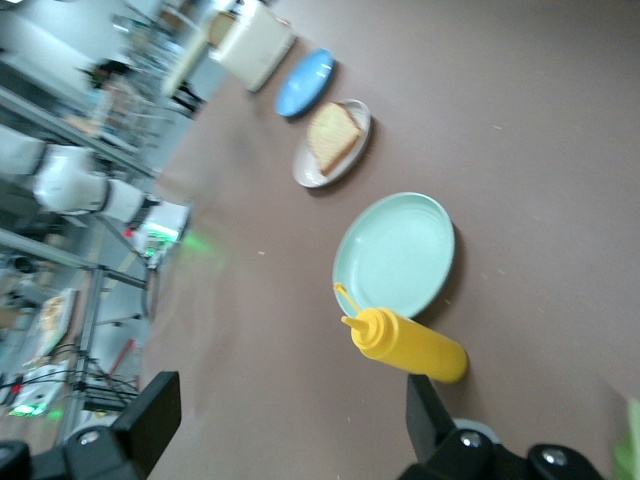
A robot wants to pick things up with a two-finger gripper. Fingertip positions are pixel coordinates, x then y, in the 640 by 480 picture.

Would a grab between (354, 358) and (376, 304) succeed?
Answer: Yes

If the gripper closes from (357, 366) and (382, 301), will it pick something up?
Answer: Yes

